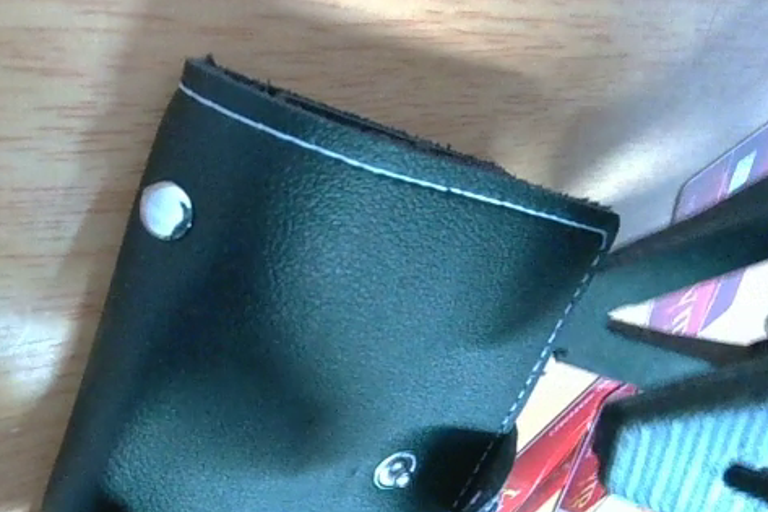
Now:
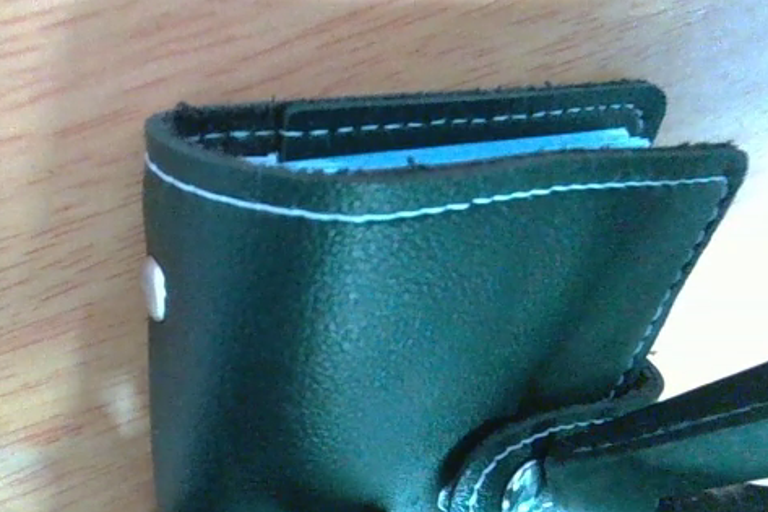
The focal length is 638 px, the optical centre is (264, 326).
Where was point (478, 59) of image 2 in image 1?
[468, 88]
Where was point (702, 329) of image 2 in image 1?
hidden
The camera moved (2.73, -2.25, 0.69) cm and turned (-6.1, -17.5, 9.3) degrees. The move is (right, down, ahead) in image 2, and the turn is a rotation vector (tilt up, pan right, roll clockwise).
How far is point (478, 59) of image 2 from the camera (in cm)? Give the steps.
Same point in image 1: (468, 88)
Lens distortion: small
Without the rotation = (468, 88) rotated by (6.1, 17.5, -9.3) degrees = (673, -94)
Disparity in x = 673 - 478 = 195 px
Pixels from centre = 673 - 264 = 409 px
Depth = (focal length * move right - pixels from centre * move ahead) / disparity = (638 * 2.73 - 409 * 0.69) / 195 = (1741.74 - 282.21) / 195 = 1459.53 / 195 = 7.5 cm
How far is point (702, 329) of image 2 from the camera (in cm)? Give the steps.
Same point in image 1: hidden, so can't triangulate
Depth: about 13.0 cm
